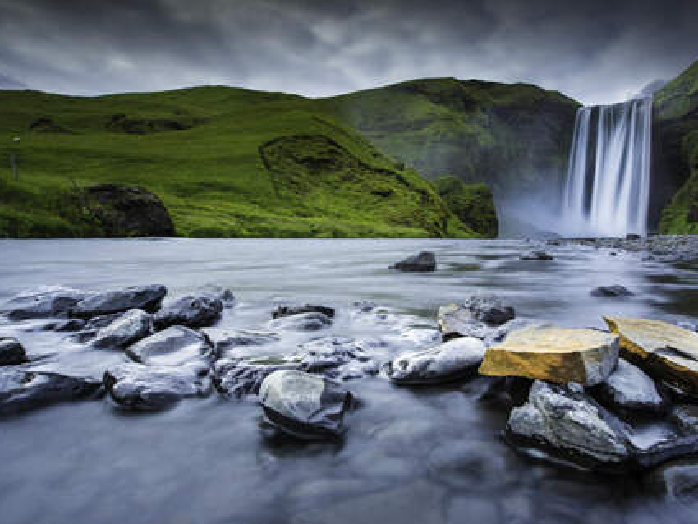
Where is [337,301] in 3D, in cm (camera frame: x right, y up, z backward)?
(-13, -67, -635)

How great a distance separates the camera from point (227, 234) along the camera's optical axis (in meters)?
44.3

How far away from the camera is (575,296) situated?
6187mm

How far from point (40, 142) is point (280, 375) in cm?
10854

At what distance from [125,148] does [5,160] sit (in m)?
20.7

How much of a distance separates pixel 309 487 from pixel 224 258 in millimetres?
16261

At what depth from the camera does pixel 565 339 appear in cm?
238

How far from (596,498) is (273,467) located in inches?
57.5

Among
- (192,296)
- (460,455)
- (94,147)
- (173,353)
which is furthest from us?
(94,147)

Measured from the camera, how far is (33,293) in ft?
19.5

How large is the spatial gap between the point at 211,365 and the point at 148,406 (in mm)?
555

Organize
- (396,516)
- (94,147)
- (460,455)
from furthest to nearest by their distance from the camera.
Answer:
(94,147), (460,455), (396,516)

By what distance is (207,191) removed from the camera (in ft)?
224

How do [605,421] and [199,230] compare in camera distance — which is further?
[199,230]

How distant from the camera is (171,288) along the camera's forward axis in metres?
8.29

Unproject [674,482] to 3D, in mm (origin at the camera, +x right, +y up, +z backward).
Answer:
(1457, -991, -1417)

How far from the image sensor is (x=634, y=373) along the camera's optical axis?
2066mm

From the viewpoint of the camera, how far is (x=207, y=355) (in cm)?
328

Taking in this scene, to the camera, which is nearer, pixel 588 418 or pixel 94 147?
pixel 588 418

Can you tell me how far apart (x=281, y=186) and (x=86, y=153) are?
116 ft

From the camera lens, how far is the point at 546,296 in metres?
6.40

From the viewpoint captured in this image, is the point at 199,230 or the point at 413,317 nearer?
the point at 413,317

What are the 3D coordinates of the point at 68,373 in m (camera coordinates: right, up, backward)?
(-1.94, -0.79, -2.99)
